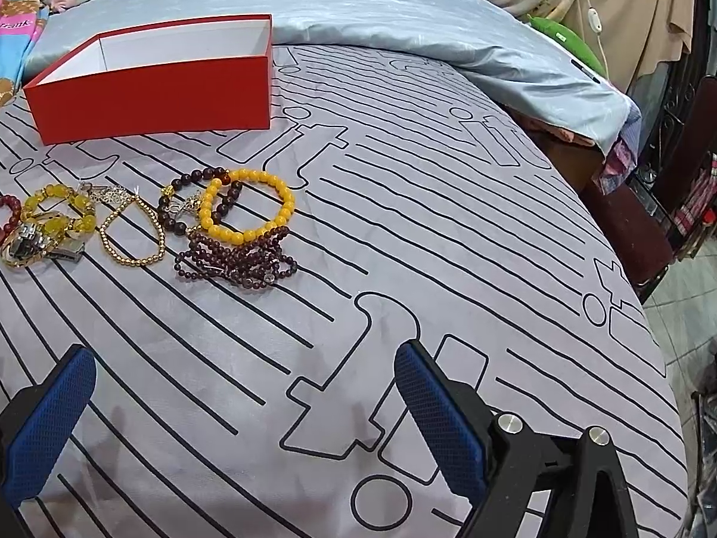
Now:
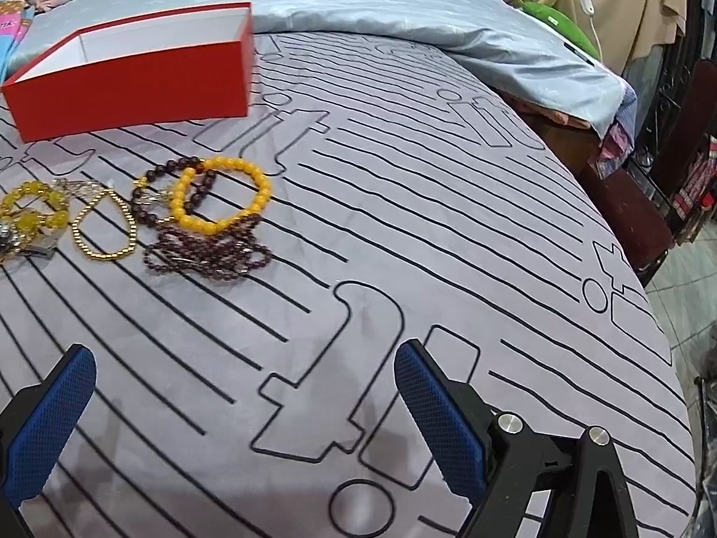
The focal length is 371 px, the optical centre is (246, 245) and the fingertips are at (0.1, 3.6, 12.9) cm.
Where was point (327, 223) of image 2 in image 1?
[348, 237]
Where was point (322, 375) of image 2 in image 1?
[346, 379]
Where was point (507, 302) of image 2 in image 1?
[513, 314]
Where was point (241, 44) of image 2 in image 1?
[266, 59]
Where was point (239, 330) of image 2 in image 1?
[268, 336]
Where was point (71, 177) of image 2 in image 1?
[96, 182]
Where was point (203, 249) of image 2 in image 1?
[232, 258]
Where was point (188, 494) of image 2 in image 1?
[220, 492]
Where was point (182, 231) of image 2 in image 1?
[212, 240]
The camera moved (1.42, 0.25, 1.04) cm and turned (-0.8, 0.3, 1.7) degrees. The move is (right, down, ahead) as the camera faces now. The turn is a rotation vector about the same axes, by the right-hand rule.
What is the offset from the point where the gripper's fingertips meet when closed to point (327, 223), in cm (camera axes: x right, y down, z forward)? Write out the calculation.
Match in image 1: (348, 237)
Lens distortion: too large to triangulate
Estimated depth ~ 20.6 cm
Right of the camera = (x - centre x) * depth / focal length = (327 - 246) * 20.6 / 371 = 4.5 cm
Down from the camera = (y - centre y) * depth / focal length = (223 - 245) * 20.6 / 371 = -1.2 cm
Offset = (right, down, depth) - fingertips = (4.5, -1.2, 20.6) - (0.1, 3.6, 12.9) = (4.4, -4.8, 7.7) cm
Is that point where the fingertips would close? no
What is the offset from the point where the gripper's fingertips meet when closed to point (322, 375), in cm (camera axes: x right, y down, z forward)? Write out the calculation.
Match in image 1: (346, 379)
Lens distortion: too large to triangulate
Estimated depth ~ 14.7 cm
Right of the camera ~ 3.2 cm
Down from the camera ~ 5.5 cm
Offset = (right, down, depth) - fingertips = (3.2, 5.5, 14.7) - (0.1, 3.6, 12.9) = (3.1, 1.9, 1.8) cm
Is that point where the fingertips would close? no
